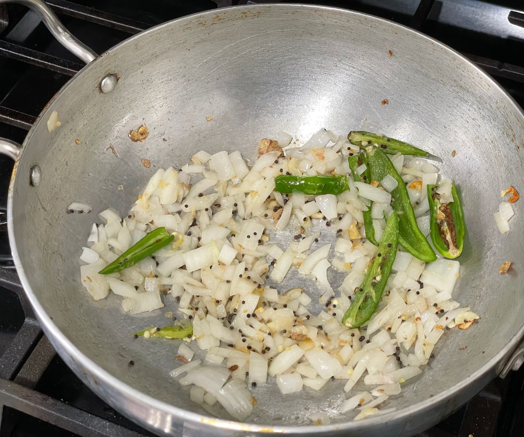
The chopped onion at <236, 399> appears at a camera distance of 39.2 cm.
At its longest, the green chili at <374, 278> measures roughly 6.2 cm.
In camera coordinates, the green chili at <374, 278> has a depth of 43.6 cm.
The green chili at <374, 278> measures 1.1 cm across.
